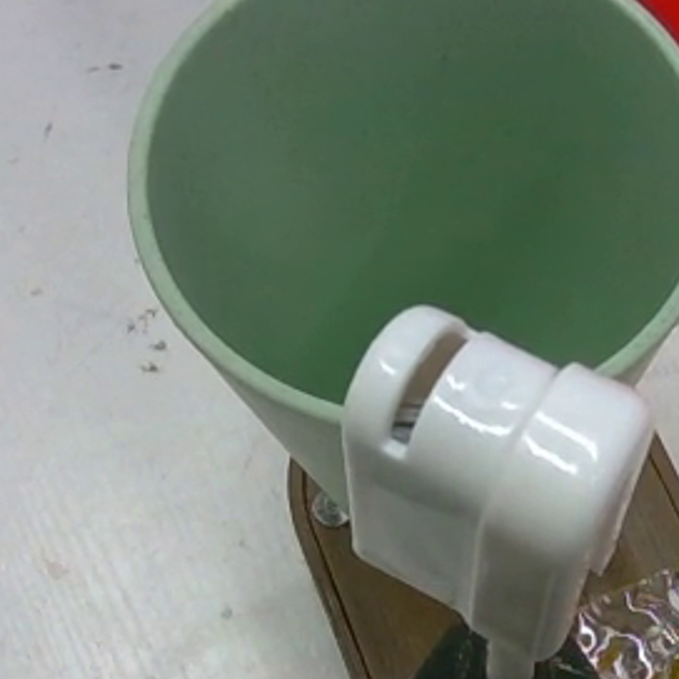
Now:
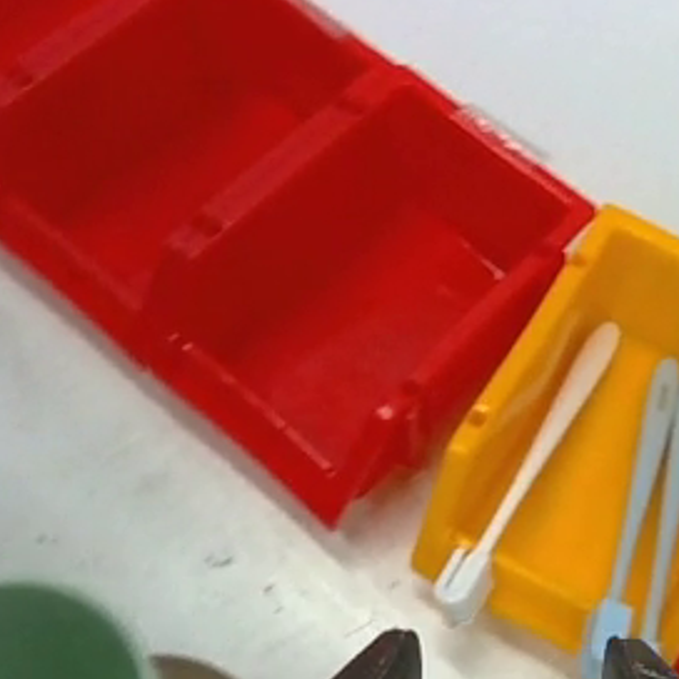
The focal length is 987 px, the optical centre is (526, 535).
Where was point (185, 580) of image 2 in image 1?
hidden
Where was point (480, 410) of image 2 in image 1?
out of view
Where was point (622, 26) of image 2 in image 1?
out of view
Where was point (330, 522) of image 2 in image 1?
out of view
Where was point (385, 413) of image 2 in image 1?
out of view
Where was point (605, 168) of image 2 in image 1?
out of view
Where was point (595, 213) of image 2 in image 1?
out of view
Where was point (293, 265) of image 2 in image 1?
out of view
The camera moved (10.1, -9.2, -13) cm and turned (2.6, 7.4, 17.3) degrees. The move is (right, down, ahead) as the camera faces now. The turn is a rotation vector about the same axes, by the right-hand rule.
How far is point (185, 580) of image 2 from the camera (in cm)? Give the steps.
Match in image 1: hidden, so can't triangulate
Depth ≈ 44.7 cm
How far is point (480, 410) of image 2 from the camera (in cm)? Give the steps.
Match in image 1: out of view, so can't triangulate
Depth ≈ 39.8 cm
